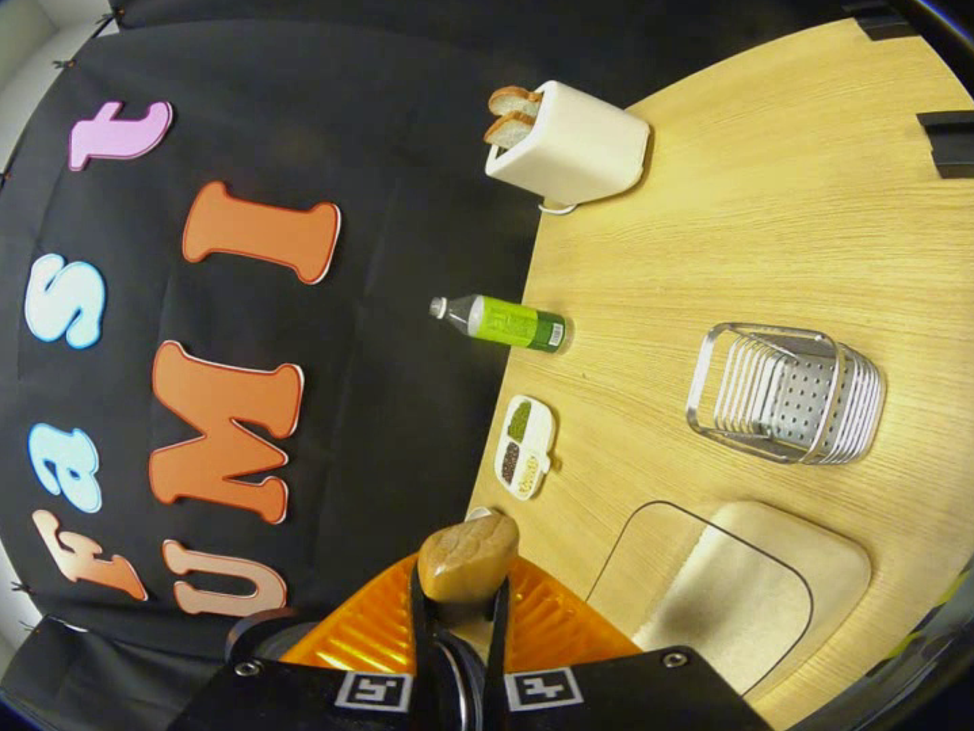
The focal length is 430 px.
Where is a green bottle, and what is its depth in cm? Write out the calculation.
Location: (504, 322)
Edge pixels: (431, 305), (565, 338)
Span in pixels = sqrt((565 - 431)^2 + (338 - 305)^2) = 138 px
Real span: about 18.6 cm
Depth = focal length * real span / span in pixels = 430 * 18.6 / 138 = 58.0 cm
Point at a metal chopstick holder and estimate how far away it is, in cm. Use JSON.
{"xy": [786, 392], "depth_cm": 24.6}
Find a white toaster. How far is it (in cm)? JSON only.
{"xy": [572, 141], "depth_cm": 40.5}
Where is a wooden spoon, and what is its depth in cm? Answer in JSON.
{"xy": [466, 558], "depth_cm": 10.8}
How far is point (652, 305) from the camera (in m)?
0.42
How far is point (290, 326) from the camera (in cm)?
72.3
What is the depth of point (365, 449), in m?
0.79
